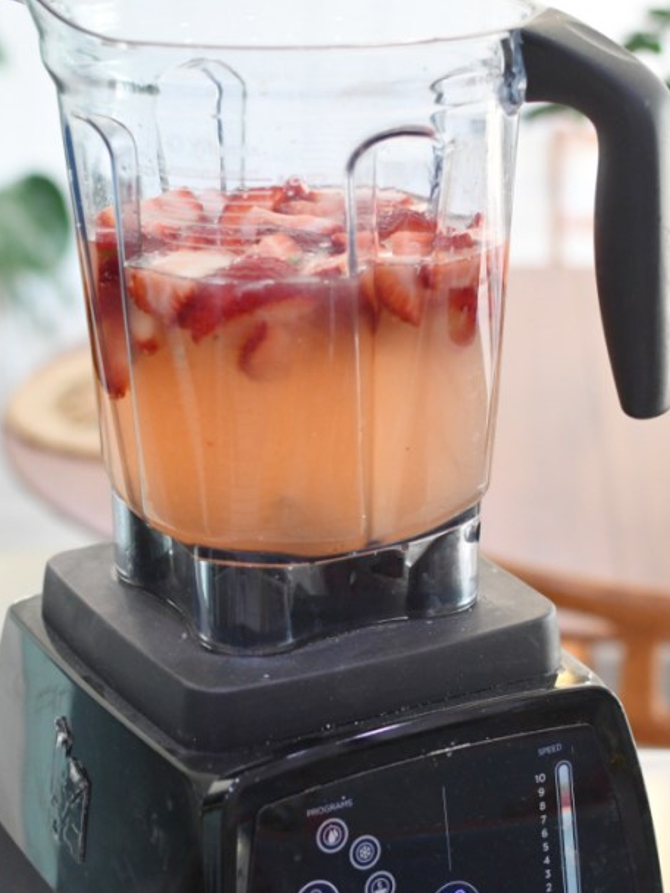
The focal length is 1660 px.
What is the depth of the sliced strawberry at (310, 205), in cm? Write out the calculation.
Endpoints: (275, 206), (345, 214)
True size: about 2.9 cm
Size in pixels = sqrt((345 - 275)^2 + (214 - 206)^2) = 70 px
Depth = focal length * true size / size in pixels = 1660 * 2.9 / 70 = 68.8 cm
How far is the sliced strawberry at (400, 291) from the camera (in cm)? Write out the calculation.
Endpoints: (400, 263), (401, 321)
True size: about 2.4 cm
Size in pixels = sqrt((401 - 400)^2 + (321 - 263)^2) = 58 px
Depth = focal length * true size / size in pixels = 1660 * 2.4 / 58 = 68.7 cm
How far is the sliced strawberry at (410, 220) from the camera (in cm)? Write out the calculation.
Endpoints: (376, 226), (436, 220)
True size: about 2.5 cm
Size in pixels = sqrt((436 - 376)^2 + (226 - 220)^2) = 60 px
Depth = focal length * true size / size in pixels = 1660 * 2.5 / 60 = 69.2 cm
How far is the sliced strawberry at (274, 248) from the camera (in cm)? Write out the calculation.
Endpoints: (250, 246), (301, 253)
True size: about 2.1 cm
Size in pixels = sqrt((301 - 250)^2 + (253 - 246)^2) = 51 px
Depth = focal length * true size / size in pixels = 1660 * 2.1 / 51 = 68.4 cm
